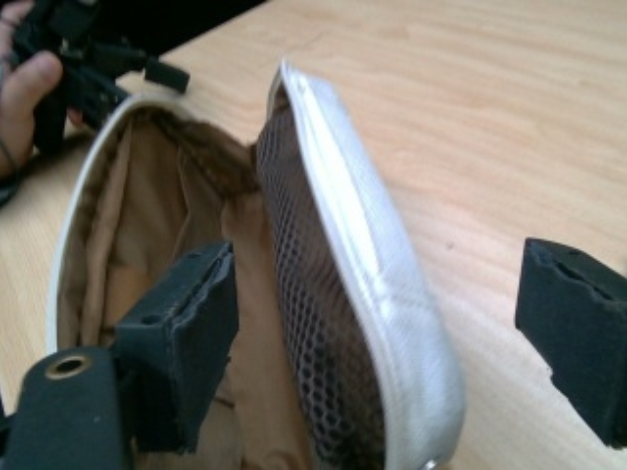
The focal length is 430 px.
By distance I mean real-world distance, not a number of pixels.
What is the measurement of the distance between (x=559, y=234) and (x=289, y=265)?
0.509ft

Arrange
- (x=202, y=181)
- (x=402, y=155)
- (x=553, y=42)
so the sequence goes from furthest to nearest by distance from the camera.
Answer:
(x=553, y=42) > (x=402, y=155) > (x=202, y=181)

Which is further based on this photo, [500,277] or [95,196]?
[500,277]

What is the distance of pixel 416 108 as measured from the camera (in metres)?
0.331

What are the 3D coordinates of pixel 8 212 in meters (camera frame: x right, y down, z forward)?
(-0.254, -0.019, 0.369)

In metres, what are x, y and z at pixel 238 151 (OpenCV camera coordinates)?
(-0.046, -0.052, 0.268)

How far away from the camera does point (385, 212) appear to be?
141 millimetres

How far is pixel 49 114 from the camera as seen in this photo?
37.1 centimetres

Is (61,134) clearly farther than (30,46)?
Yes

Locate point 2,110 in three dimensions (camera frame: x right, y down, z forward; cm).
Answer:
(-23.7, -9.5, 33.8)

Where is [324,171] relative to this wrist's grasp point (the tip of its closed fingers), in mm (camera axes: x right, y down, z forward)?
(-12, -30, 35)

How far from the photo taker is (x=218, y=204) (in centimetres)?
27.8

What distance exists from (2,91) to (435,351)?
37.2 cm

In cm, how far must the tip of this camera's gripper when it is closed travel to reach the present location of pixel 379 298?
0.9

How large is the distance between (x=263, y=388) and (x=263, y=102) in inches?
10.86

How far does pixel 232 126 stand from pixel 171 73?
0.342 ft

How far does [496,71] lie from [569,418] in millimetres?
277

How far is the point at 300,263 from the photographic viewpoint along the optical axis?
159 millimetres

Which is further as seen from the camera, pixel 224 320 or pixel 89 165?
pixel 89 165

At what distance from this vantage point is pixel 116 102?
13.56 inches

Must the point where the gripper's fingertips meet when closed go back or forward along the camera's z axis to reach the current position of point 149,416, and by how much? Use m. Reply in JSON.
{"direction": "back", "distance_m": 0.044}

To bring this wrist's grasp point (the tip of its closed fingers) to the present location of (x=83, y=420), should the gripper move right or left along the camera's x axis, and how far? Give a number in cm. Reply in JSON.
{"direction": "left", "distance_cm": 4.4}

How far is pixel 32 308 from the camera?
0.935 ft

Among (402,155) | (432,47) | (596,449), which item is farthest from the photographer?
(432,47)

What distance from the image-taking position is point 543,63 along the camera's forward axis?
0.333 meters

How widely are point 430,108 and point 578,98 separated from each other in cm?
10.5

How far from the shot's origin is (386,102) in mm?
346
